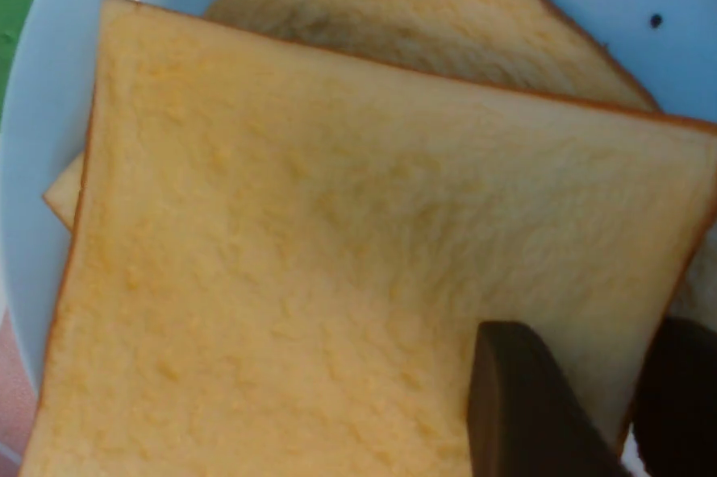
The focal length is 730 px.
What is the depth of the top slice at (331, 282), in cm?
13.0
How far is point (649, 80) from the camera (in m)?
0.140
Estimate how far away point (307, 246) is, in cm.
12.8
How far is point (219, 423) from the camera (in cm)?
13.6
